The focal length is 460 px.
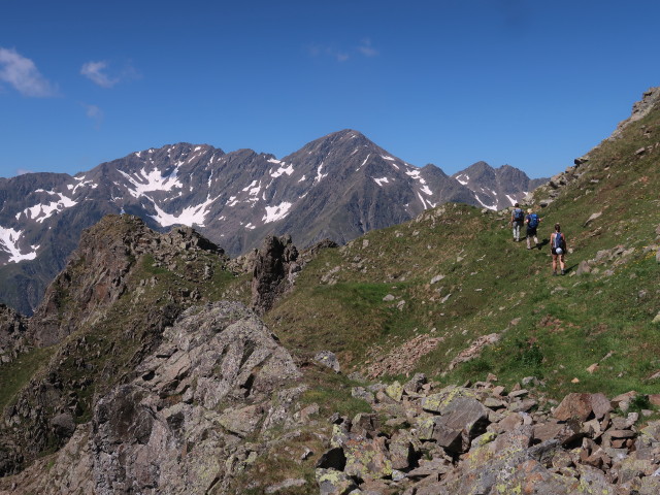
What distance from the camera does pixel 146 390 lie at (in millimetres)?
25578

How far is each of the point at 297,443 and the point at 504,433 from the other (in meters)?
7.36

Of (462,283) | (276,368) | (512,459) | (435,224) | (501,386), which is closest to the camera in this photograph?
(512,459)

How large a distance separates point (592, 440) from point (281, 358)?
49.8ft

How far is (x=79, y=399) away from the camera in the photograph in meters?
79.7

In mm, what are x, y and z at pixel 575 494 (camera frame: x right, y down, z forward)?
(5448, 5471, 10203)

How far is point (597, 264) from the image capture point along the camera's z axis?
27.9 meters

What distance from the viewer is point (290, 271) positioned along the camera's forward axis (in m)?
70.2

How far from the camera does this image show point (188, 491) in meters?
17.9

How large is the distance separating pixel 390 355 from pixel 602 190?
86.5 ft

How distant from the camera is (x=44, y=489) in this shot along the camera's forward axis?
4119cm

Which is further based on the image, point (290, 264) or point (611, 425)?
point (290, 264)

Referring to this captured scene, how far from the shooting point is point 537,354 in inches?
845

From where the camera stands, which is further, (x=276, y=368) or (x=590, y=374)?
(x=276, y=368)

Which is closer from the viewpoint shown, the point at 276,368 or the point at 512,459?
the point at 512,459

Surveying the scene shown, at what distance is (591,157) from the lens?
5497 centimetres

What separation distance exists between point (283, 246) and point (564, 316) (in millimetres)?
54512

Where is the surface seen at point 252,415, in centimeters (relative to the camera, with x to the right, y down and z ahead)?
(-348, 749, 2058)

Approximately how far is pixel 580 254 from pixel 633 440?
23164mm

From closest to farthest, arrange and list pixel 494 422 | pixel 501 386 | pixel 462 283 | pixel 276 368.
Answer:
pixel 494 422 → pixel 501 386 → pixel 276 368 → pixel 462 283

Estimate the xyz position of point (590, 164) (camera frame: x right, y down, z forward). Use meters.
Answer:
(29.73, -9.48, 52.59)

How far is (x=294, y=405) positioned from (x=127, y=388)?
11.6 m

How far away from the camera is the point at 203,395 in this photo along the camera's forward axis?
23828 mm
